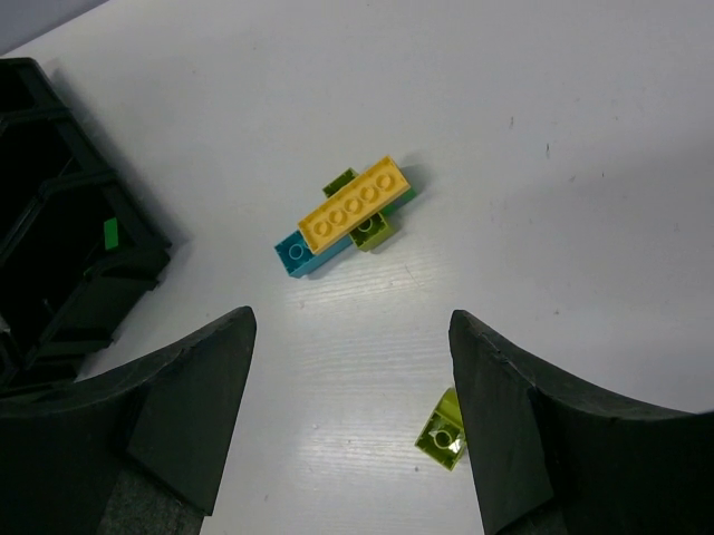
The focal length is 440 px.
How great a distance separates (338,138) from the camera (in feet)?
1.319

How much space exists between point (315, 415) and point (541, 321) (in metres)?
0.205

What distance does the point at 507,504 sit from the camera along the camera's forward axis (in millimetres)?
88

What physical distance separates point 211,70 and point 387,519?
47.1 centimetres

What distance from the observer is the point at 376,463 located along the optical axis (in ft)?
1.173

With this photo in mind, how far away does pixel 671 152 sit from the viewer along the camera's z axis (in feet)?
0.987

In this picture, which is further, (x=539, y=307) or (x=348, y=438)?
(x=348, y=438)

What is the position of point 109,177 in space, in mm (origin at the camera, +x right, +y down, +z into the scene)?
(-273, -93, 463)

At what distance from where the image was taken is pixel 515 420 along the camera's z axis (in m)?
0.082

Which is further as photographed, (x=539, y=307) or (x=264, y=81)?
(x=264, y=81)

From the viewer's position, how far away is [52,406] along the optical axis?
0.067 m

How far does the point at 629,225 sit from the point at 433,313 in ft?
0.507

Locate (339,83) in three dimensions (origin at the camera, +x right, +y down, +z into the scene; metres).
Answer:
(-0.025, -0.170, 0.409)

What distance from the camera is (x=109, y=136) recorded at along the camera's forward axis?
20.61 inches

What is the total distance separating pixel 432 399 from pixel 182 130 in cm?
38.3

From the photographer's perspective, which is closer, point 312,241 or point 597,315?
point 597,315

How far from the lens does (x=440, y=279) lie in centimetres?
35.3

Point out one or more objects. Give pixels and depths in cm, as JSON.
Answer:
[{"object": "cyan brick", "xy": [292, 252], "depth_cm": 38.1}, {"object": "lime brick", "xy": [376, 229], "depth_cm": 36.1}]
